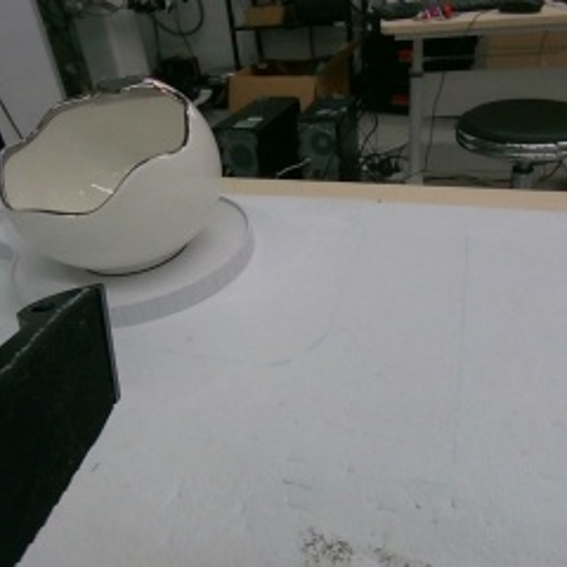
I'm about to grab the white egg-shaped bowl. How wide is it?
Answer:
122 millimetres
What's the distance to the white egg-shaped bowl from the camera position?
Answer:
353 millimetres
